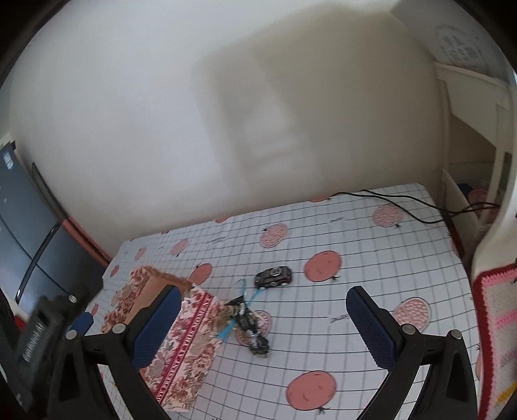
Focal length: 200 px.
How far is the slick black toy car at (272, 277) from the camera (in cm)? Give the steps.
Physical size ≈ 7.2 cm
Opposite edges: (253, 281), (291, 274)
Apparent size = √((291 - 253)² + (281 - 274)²) = 39 px
Depth = focal length · physical size / apparent size = 200 · 7.2 / 39 = 36.9 cm
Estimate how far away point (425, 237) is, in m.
0.277
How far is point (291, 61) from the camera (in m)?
0.297
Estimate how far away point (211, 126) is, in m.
0.446
